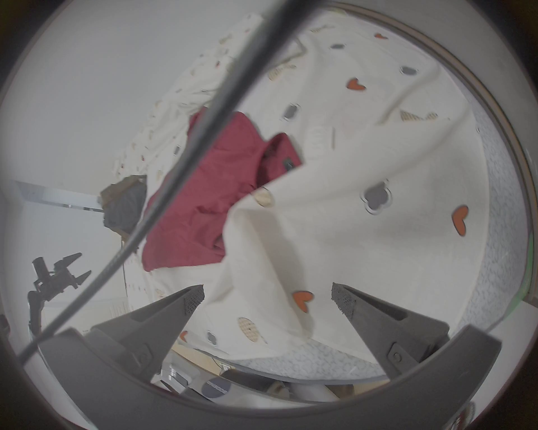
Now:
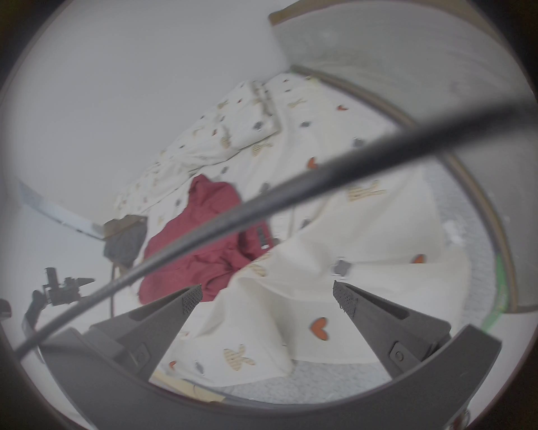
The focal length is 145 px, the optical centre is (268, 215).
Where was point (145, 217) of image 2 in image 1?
[144, 176]
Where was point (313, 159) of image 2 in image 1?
[355, 80]
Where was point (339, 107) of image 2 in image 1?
[376, 35]
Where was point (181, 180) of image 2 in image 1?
[180, 124]
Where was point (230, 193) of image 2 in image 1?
[241, 125]
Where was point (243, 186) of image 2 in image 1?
[259, 114]
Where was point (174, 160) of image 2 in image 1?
[170, 103]
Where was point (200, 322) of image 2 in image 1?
[210, 288]
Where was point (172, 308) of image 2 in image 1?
on the gripper
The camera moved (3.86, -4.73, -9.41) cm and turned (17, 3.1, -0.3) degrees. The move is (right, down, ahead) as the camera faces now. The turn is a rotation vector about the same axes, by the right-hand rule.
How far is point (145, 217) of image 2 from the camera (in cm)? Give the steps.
Same point in image 1: (144, 176)
Lens distortion: too large to triangulate
Estimated depth ≈ 75.0 cm
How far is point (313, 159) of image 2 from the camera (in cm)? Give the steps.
Same point in image 1: (355, 80)
Lens distortion: too large to triangulate
Estimated depth ≈ 36.0 cm
